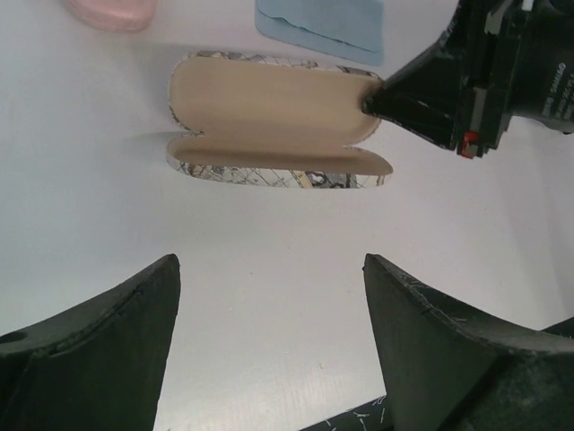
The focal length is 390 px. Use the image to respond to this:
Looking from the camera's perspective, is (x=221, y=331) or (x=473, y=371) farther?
(x=221, y=331)

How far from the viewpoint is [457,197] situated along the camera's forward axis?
15.76 inches

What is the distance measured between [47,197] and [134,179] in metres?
0.055

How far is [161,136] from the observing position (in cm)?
28.2

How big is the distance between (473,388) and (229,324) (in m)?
0.226

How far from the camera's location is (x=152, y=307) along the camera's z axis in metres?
0.114

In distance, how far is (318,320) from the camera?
308 mm

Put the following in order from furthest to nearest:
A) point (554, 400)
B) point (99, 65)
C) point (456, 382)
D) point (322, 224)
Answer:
point (322, 224) > point (99, 65) > point (456, 382) > point (554, 400)

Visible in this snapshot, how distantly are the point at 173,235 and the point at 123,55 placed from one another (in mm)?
139

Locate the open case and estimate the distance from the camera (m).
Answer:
(275, 103), 0.280 m

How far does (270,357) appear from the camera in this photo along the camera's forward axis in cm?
28.5

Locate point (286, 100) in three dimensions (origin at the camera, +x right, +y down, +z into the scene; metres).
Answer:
(-0.001, -0.083, 0.280)

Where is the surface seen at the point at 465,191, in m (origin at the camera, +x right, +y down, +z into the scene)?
(0.185, -0.025, 0.407)

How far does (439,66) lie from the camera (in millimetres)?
239

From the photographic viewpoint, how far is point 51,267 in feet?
0.777

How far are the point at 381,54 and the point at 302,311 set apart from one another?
0.268 meters

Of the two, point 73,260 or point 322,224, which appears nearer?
point 73,260

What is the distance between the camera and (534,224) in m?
0.445
